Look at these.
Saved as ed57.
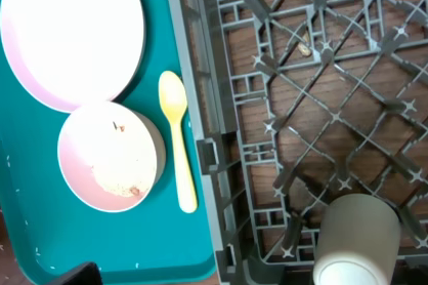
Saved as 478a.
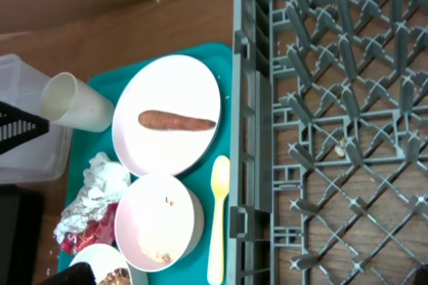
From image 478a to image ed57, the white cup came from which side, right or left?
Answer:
left
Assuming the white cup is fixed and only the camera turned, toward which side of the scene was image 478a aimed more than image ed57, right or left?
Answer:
right
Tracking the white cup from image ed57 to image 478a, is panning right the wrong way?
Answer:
yes
